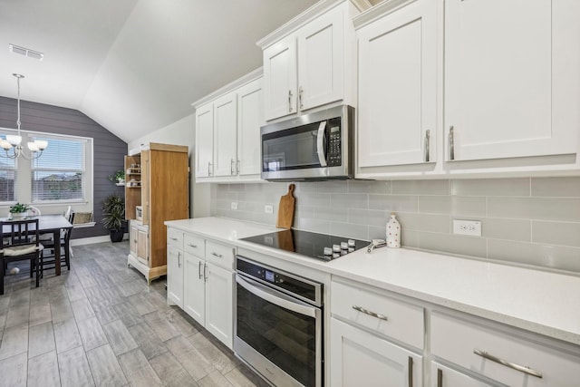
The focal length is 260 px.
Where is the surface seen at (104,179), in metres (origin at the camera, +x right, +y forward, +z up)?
(-4.45, 6.14, 0.33)

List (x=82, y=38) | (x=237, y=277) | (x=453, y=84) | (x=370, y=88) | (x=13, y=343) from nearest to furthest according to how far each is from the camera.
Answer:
(x=453, y=84)
(x=370, y=88)
(x=237, y=277)
(x=13, y=343)
(x=82, y=38)

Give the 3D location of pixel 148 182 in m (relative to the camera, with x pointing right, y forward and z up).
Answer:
(-1.99, 3.59, 0.15)

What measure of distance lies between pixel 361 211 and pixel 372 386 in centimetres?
106

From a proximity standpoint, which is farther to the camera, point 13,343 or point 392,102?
point 13,343

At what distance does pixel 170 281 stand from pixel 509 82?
3225 mm

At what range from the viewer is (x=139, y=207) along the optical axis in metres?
4.09

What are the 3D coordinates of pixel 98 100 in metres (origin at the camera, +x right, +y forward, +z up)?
(-3.77, 5.02, 1.84)

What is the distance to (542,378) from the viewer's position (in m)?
0.79

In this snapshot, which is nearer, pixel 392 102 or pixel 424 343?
pixel 424 343

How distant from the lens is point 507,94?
3.52 feet

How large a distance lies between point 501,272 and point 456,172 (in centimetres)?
52

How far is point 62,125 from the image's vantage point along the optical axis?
562cm

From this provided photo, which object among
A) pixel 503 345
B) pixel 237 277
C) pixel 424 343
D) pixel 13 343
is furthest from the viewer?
pixel 13 343

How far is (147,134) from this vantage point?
5469 mm

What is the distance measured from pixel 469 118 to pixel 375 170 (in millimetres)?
502

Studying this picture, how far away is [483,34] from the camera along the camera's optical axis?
112 cm

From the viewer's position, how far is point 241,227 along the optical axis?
8.28 feet

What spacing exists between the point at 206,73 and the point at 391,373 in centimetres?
328

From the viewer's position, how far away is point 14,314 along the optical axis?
272 centimetres

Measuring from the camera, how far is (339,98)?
5.05 feet

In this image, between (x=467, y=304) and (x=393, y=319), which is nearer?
(x=467, y=304)

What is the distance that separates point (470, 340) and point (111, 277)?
14.6 feet
